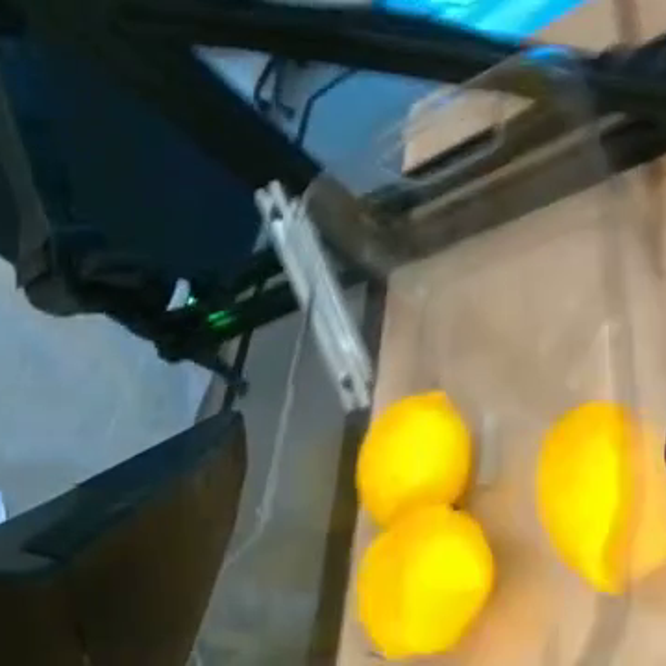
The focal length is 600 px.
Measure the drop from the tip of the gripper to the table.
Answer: The drop is 16.8 cm.
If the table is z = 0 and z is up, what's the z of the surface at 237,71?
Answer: It's 16.8 cm up.
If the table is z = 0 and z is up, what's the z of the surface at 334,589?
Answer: Its height is 0.0 cm.
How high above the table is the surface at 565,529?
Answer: Its height is 3.7 cm.
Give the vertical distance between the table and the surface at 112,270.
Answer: It's 10.6 cm up.
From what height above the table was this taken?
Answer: The camera is at 25.4 cm.
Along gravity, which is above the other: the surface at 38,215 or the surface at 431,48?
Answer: It's the surface at 38,215.
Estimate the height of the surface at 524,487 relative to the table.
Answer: It's 0.0 cm up.
